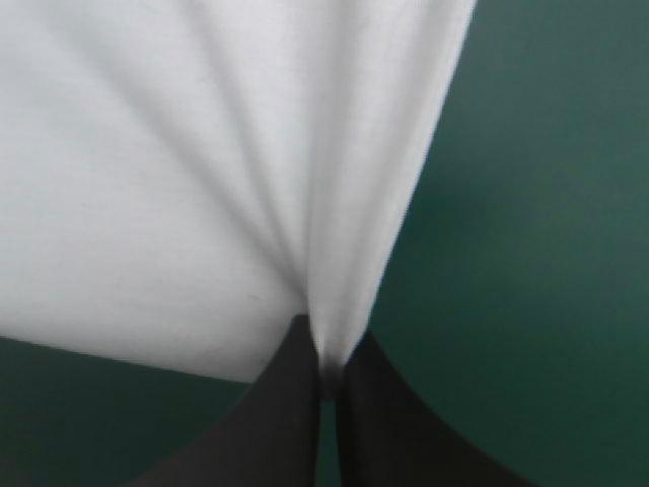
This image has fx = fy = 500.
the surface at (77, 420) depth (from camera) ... 214 mm
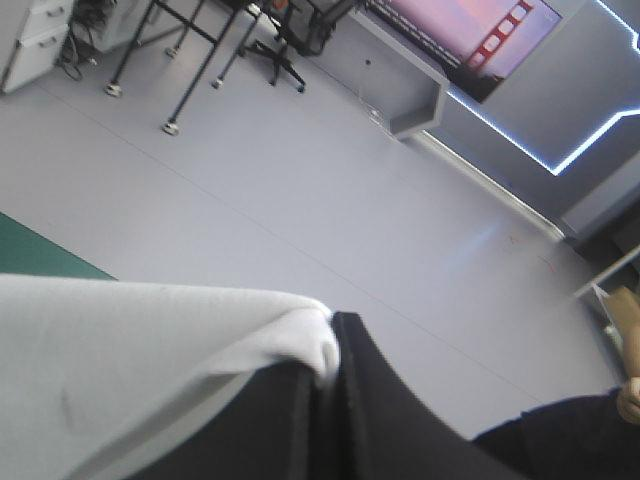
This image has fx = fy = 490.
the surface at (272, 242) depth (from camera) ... 2453 mm
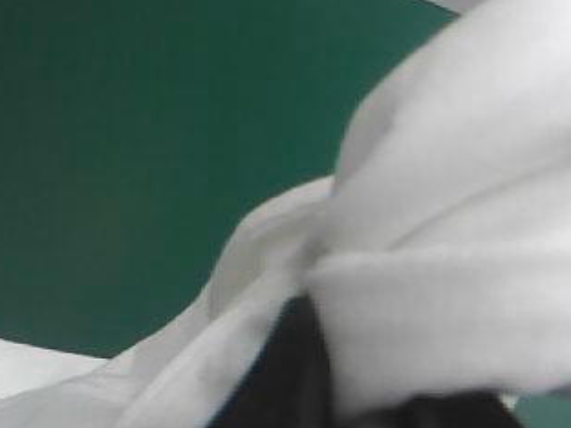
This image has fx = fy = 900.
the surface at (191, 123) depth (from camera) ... 734 mm
